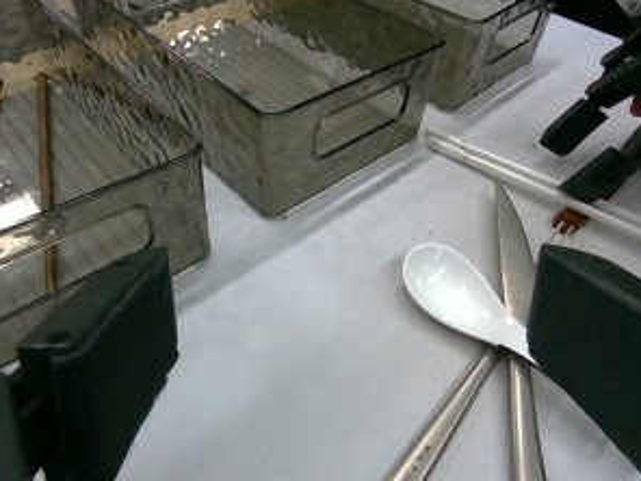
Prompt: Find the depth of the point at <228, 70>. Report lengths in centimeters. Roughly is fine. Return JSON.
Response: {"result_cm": 41}

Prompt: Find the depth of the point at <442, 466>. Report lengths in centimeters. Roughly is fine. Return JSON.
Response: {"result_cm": 20}

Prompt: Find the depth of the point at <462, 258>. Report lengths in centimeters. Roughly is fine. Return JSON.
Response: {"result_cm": 26}

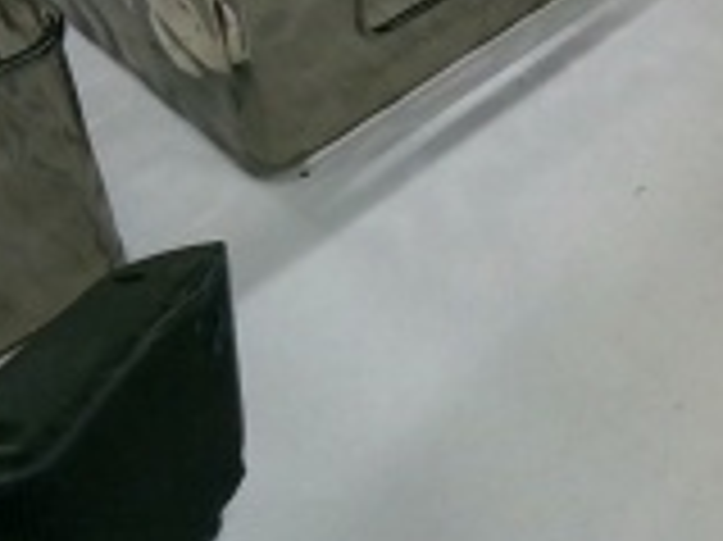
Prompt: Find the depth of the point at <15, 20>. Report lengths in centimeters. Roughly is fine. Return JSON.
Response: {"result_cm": 21}

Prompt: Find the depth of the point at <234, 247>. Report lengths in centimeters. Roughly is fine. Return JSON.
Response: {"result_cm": 26}

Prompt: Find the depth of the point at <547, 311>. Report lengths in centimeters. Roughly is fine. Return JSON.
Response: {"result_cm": 25}

